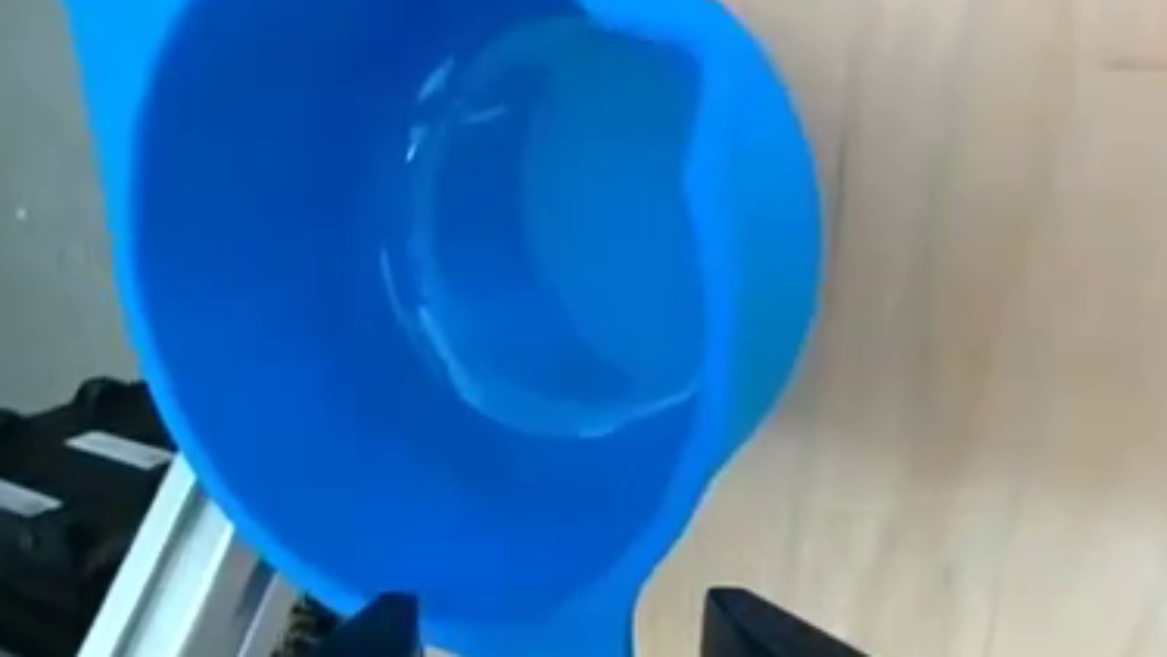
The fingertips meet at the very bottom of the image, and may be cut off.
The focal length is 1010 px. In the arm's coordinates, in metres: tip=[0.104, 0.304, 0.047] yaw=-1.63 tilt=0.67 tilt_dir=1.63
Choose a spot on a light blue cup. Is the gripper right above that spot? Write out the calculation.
Light blue cup: pixel (459, 169)
Where the gripper would land: (738, 484)
Offset right in the image ≈ -0.042 m
Offset up in the image ≈ 0.040 m
Image right, in the arm's axes = (cos(yaw), sin(yaw)) = (cos(-1.63), sin(-1.63)) = (-0.059, -0.998)
Image up, in the arm's axes = (-sin(yaw), cos(yaw)) = (0.998, -0.059)
Move = offset right × image right + offset up × image up = -0.042 × (-0.059, -0.998) + 0.040 × (0.998, -0.059) = (0.042, 0.040) m
New position = tip + move = (0.104, 0.304) + (0.042, 0.040) = (0.146, 0.344) m
Distance to move = √(0.042² + 0.040²) = 0.058 m
Lined up (within 0.02 m)? 0.058 ≥ 0.02, so no
